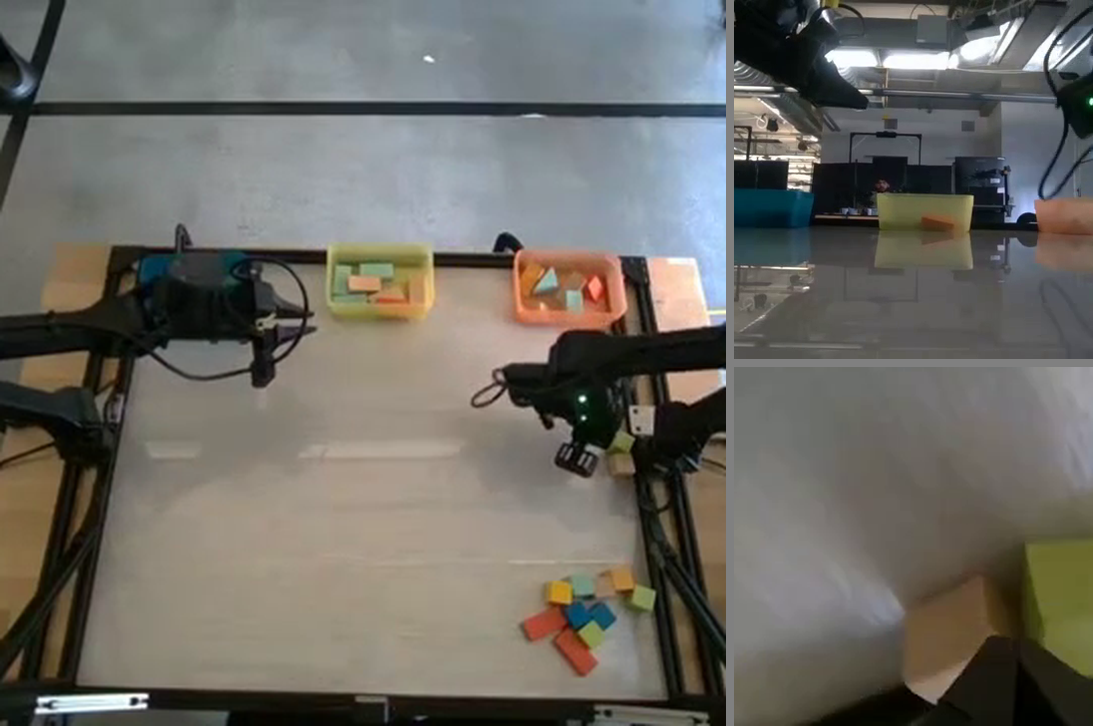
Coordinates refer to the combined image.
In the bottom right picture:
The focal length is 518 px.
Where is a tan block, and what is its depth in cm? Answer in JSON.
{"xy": [949, 631], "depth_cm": 15.3}
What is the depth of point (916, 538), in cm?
14.8
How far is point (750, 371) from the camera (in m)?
0.111
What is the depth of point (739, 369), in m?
0.110
